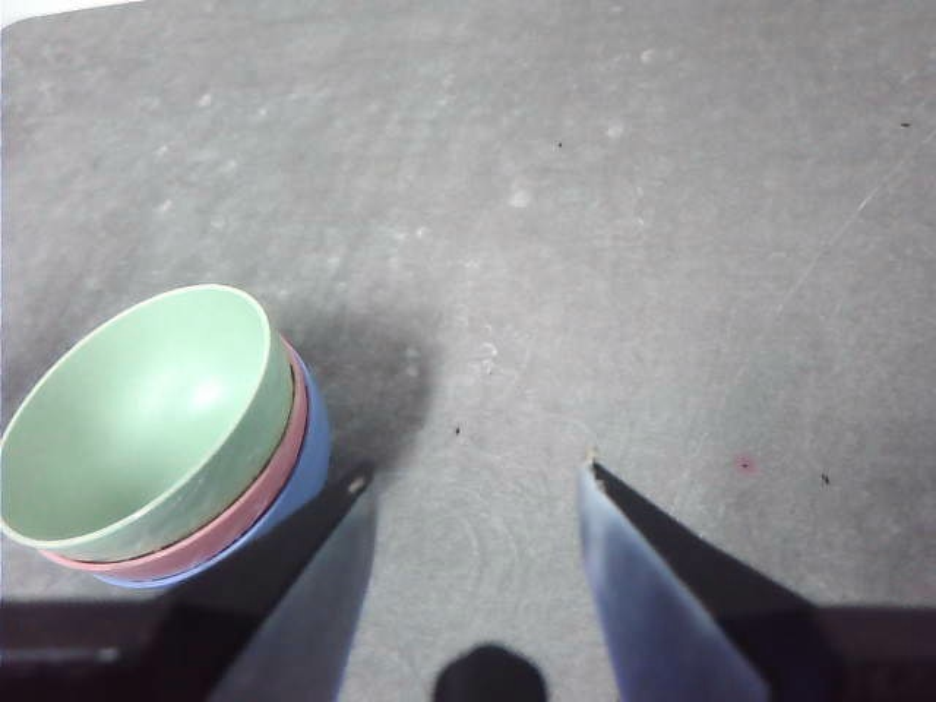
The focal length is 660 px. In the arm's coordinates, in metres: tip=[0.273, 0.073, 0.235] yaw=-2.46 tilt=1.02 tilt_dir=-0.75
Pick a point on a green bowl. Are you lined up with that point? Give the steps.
Green bowl: at (154, 423)
Spot straight below the gripper: (578, 680)
Offset right in the picture ≈ -0.235 m
Offset up in the picture ≈ 0.137 m
Picture right, in the arm's axes = (cos(yaw), sin(yaw)) = (cos(-2.46), sin(-2.46)) = (-0.777, -0.630)
Picture up, in the arm's axes = (-sin(yaw), cos(yaw)) = (0.630, -0.777)
Move = offset right · picture right + offset up · picture up = -0.235 · (-0.777, -0.630) + 0.137 · (0.630, -0.777) = (0.269, 0.042) m
Target = tip + move = (0.273, 0.073) + (0.269, 0.042) = (0.542, 0.115) m
Length of the move = √(0.269² + 0.042²) = 0.272 m
Lined up (within 0.02 m)? 0.272 ≥ 0.02, so no
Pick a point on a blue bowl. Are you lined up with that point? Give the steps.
Blue bowl: at (310, 471)
Spot straight below the gripper: (578, 680)
Offset right in the picture ≈ -0.123 m
Offset up in the picture ≈ 0.090 m
Picture right, in the arm's axes = (cos(yaw), sin(yaw)) = (cos(-2.46), sin(-2.46)) = (-0.777, -0.630)
Picture up, in the arm's axes = (-sin(yaw), cos(yaw)) = (0.630, -0.777)
Move = offset right · picture right + offset up · picture up = -0.123 · (-0.777, -0.630) + 0.090 · (0.630, -0.777) = (0.152, 0.008) m
Target = tip + move = (0.273, 0.073) + (0.152, 0.008) = (0.425, 0.081) m
Length of the move = √(0.152² + 0.008²) = 0.152 m
Lined up (within 0.02 m)? 0.152 ≥ 0.02, so no
